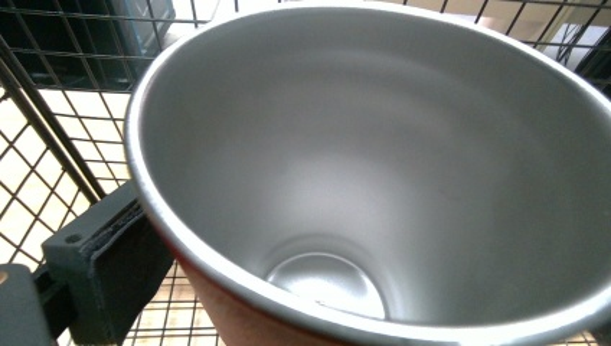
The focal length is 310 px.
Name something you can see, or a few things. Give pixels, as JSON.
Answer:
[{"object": "metal cup", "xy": [375, 166]}]

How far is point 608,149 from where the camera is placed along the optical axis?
5.1 cm

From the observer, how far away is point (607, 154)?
5.1cm
